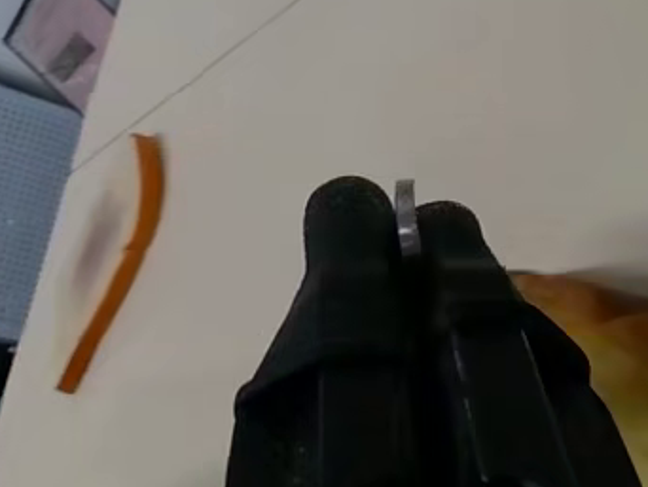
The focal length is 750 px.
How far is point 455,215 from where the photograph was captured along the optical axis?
0.10m

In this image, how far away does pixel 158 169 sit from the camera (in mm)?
418

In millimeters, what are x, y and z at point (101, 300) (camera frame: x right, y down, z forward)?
(-122, 31, 410)

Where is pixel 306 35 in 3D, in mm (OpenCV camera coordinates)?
(-7, -88, 307)

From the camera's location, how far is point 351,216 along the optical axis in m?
0.09

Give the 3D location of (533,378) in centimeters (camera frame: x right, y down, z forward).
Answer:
(1.8, 1.1, 6.4)

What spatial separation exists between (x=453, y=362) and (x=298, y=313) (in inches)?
0.62

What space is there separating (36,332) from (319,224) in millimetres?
533

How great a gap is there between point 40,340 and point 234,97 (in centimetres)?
29.7

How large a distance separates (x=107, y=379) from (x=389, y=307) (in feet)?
1.15

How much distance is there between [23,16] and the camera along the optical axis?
42.42 inches

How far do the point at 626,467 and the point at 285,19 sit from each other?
0.30 metres

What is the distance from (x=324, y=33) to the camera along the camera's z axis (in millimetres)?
291

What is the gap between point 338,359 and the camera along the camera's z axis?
0.210ft

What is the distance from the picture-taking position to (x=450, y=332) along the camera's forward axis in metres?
0.07

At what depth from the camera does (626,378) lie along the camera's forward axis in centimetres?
11.4

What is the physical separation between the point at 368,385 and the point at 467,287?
0.059ft

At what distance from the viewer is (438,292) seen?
7.5 cm
